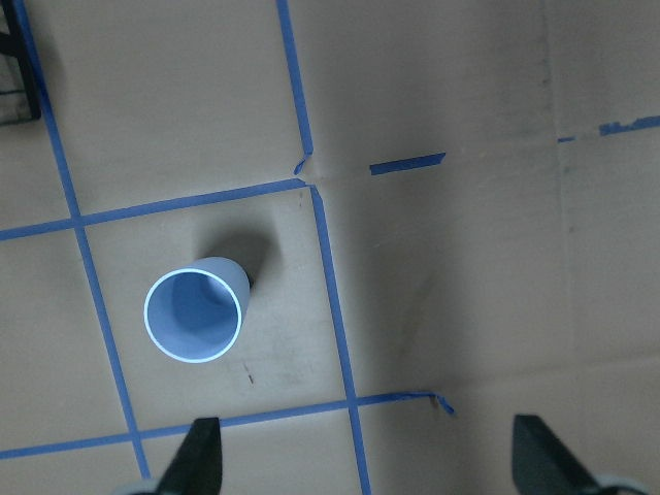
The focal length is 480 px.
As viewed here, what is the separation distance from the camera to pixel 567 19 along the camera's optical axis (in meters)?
0.44

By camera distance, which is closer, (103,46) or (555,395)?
(103,46)

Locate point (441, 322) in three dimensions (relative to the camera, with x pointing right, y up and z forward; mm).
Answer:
(112, -78, 496)

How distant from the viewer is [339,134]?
461 millimetres

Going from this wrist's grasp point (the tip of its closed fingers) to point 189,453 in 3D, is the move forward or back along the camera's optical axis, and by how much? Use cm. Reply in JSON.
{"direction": "back", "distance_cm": 3.8}

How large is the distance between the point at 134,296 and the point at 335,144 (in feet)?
0.85

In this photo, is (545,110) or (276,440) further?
(276,440)

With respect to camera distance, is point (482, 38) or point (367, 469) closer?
point (482, 38)

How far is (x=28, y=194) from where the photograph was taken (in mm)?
473

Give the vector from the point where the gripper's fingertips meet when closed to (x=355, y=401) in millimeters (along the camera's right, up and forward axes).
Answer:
(11, -108, 353)

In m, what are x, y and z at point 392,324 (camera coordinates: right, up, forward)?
(0.060, -0.081, 0.496)

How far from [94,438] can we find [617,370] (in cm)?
57.0

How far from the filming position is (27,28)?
0.44 meters

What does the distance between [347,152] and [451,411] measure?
298 millimetres

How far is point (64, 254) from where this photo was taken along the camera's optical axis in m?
0.48

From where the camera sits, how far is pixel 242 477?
1.744 ft

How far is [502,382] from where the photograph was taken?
0.51 metres

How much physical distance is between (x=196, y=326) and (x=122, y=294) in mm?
105

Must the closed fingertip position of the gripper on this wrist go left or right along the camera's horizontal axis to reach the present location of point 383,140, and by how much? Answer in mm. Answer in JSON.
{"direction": "right", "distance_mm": 35}

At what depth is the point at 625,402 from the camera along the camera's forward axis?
0.51 m

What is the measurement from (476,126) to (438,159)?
4.7 cm

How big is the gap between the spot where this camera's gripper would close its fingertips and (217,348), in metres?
0.27

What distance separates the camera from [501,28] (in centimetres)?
44.2

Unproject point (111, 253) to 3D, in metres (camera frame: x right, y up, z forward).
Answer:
(-0.226, -0.006, 0.485)

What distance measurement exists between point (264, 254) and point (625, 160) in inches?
14.43
